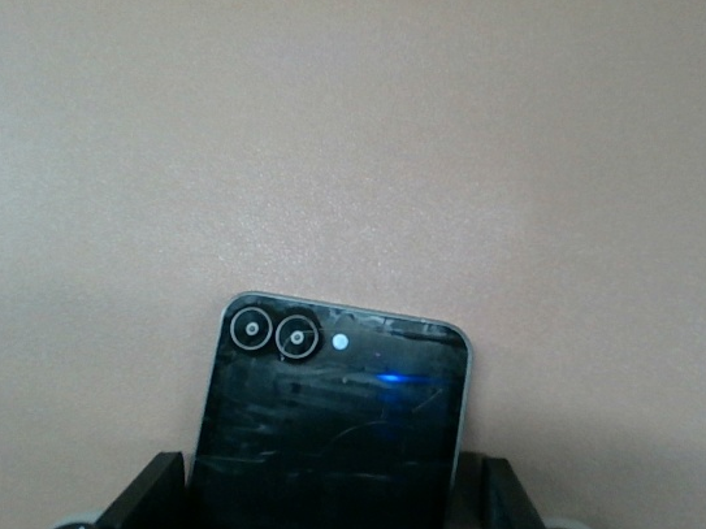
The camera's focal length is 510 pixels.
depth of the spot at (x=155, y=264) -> About 165 millimeters.
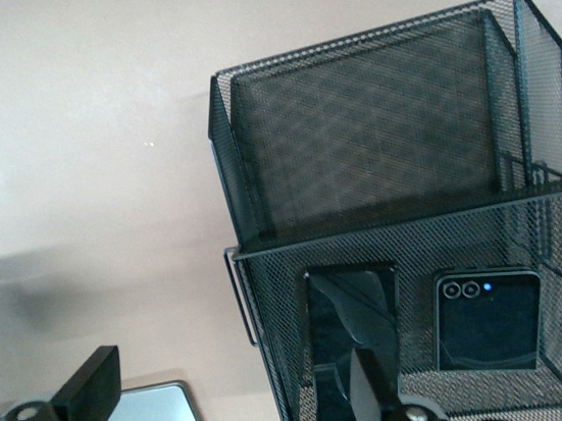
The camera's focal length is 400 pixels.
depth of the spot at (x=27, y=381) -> About 526 millimeters.
